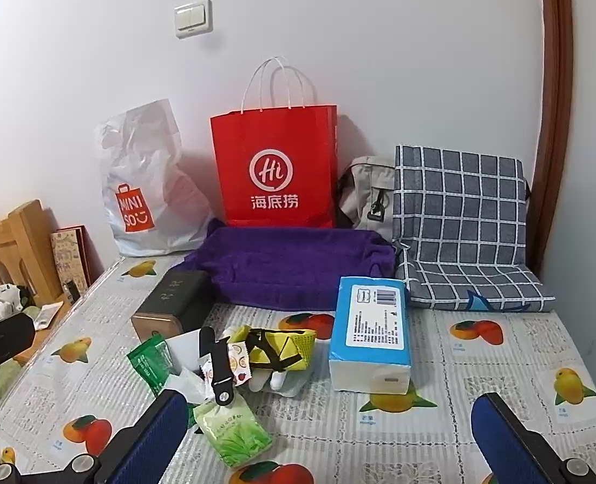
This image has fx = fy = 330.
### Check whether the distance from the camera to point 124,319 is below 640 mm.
yes

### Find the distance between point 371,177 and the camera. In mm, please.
625 mm

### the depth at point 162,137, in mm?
575 mm

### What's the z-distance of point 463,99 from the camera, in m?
0.619 m

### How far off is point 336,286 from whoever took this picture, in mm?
480 mm

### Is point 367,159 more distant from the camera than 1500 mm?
no

